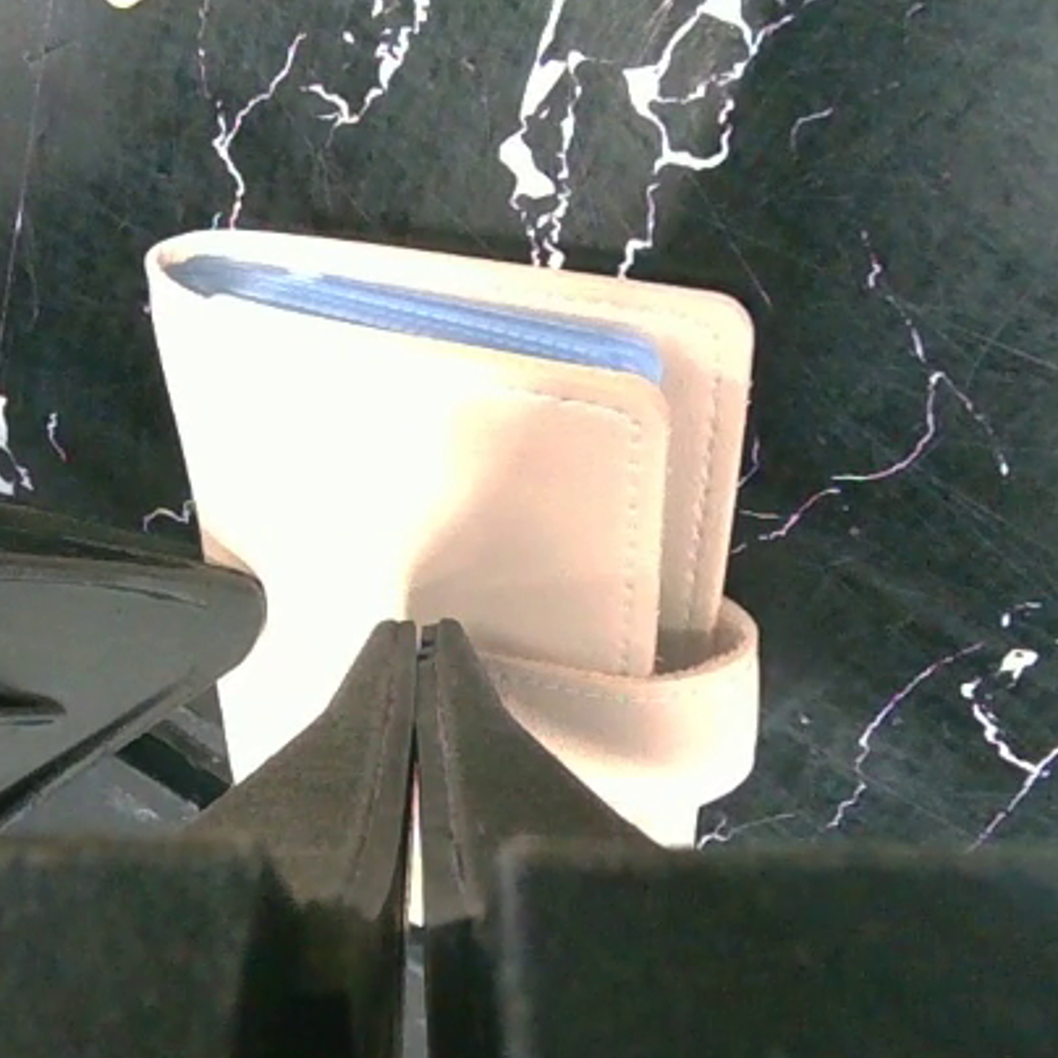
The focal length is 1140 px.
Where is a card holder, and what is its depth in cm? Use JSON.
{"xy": [464, 420], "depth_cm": 13.8}
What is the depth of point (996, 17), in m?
0.106
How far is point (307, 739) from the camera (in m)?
0.100
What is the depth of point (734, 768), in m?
0.149
